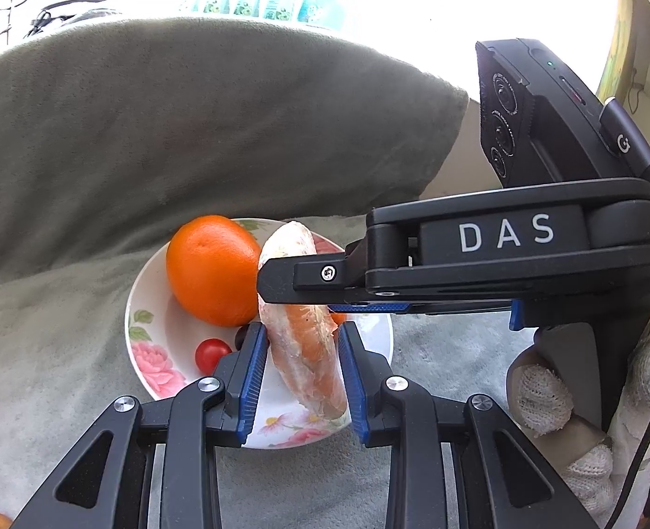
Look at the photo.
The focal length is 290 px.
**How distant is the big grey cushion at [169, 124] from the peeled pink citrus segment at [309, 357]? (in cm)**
20.1

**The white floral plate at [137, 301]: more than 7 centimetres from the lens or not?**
yes

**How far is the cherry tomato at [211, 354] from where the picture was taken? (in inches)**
6.1

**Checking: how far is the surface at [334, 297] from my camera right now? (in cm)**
9.4

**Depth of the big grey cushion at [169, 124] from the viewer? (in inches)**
7.2

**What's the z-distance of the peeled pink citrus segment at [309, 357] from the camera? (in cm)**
10.8

